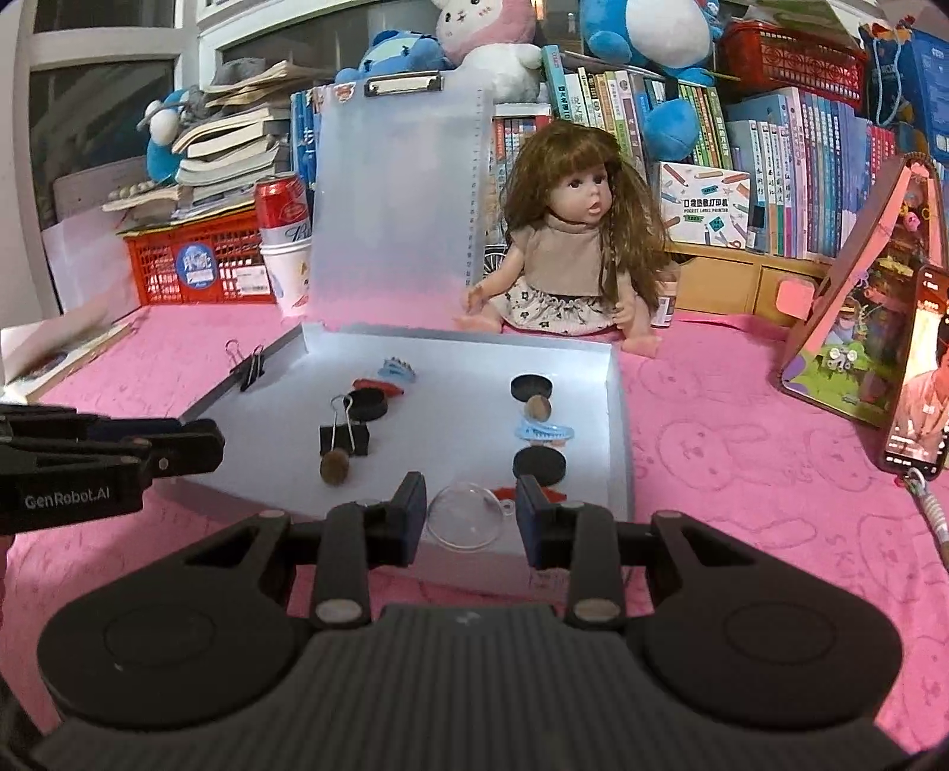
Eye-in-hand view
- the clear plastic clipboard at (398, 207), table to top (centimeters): 27.6
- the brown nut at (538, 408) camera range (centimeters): 31.4
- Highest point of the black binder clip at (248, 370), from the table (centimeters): 3.8
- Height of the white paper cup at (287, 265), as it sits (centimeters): 9.0
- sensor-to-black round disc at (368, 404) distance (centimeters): 32.6
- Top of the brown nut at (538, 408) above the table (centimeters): 1.7
